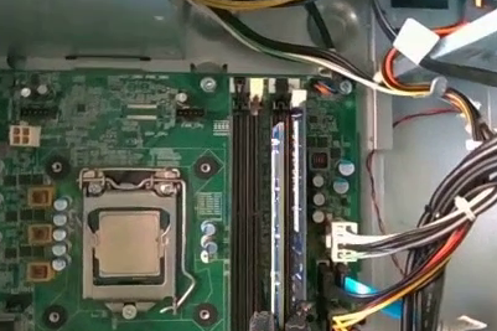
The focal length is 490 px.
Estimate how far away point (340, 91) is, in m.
0.263
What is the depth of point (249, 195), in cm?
25.2
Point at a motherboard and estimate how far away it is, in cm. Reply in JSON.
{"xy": [82, 215], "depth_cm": 24.7}
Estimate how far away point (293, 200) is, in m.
0.244
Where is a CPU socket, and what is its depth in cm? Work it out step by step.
Location: (134, 206)
Edges: (132, 169), (132, 303)
Span in pixels = 303 - 169 = 134 px
Actual span ≈ 6.7 cm
Depth = focal length · actual span / span in pixels = 490 · 6.7 / 134 = 24.5 cm
